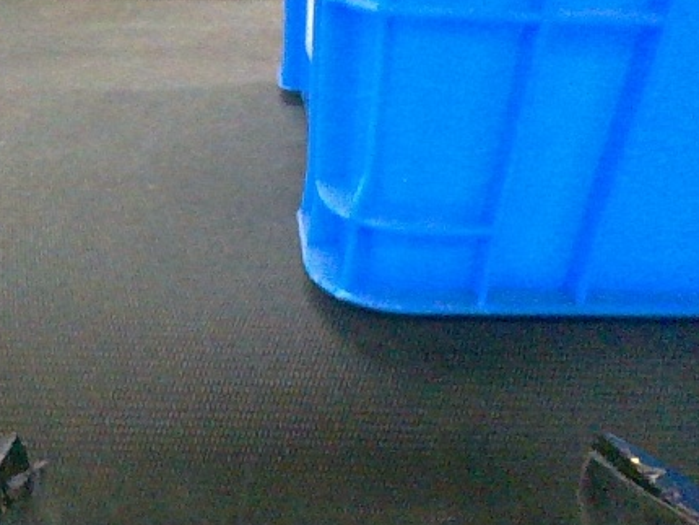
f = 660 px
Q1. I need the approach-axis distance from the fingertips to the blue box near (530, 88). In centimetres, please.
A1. 10

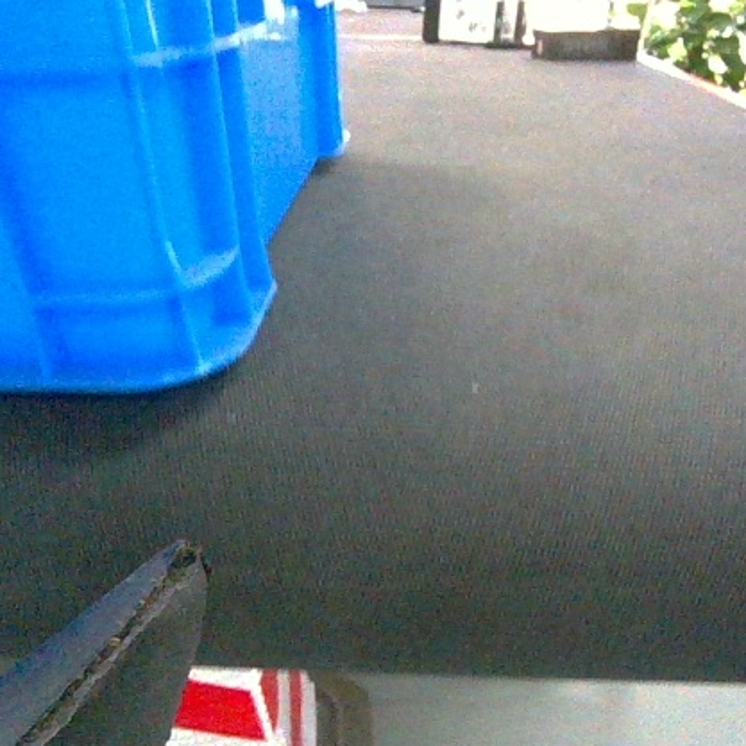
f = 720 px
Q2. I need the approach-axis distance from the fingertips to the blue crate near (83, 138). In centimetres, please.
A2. 11

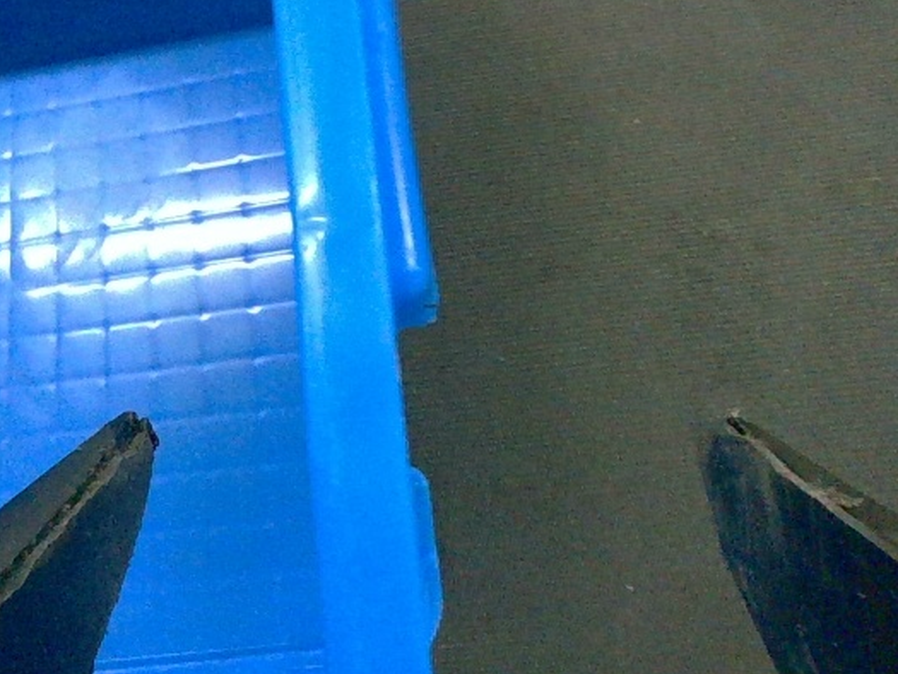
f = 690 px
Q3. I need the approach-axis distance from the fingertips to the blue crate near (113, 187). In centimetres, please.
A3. 20

